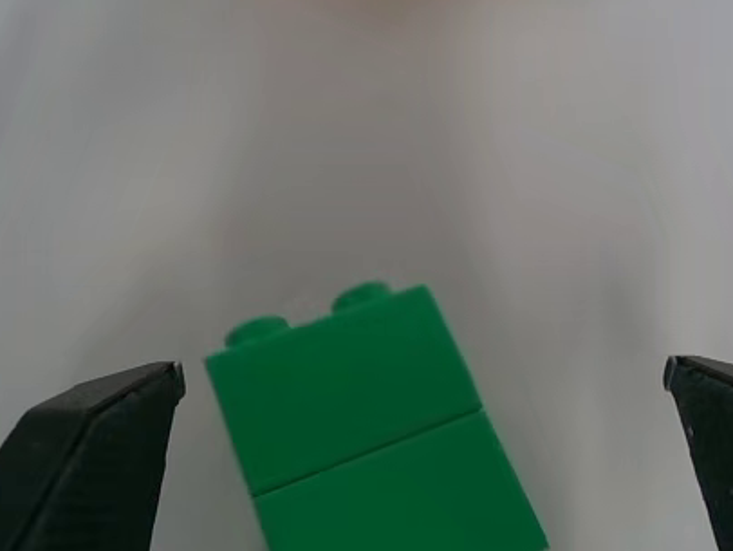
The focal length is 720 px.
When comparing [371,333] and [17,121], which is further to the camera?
[17,121]

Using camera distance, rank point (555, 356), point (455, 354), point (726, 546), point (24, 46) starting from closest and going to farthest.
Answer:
point (726, 546)
point (455, 354)
point (555, 356)
point (24, 46)

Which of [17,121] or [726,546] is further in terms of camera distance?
[17,121]

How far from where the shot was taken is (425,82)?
0.163m

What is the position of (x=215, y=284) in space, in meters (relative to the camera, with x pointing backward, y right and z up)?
(-0.140, -0.029, -0.002)

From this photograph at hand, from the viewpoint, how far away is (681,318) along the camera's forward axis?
138 millimetres

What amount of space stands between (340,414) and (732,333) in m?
0.083

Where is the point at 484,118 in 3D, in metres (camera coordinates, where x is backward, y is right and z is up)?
(-0.159, 0.026, 0.035)

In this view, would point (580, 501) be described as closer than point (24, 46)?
Yes

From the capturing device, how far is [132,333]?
0.442 ft

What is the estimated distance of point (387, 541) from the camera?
9.5 centimetres

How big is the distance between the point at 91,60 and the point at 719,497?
0.492ft

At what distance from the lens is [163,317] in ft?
0.447

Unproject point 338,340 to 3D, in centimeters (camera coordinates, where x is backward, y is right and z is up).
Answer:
(-10.7, -0.4, -1.0)

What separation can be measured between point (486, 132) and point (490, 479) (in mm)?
84

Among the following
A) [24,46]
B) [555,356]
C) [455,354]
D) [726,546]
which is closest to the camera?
[726,546]

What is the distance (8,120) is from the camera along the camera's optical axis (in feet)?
0.507

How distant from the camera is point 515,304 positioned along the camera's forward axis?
138 millimetres

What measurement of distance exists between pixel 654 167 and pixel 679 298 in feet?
0.105

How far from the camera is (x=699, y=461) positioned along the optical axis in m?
0.091

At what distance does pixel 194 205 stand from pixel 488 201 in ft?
0.198

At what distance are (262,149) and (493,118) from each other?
2.00 inches

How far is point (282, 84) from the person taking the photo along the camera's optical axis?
16.2 centimetres
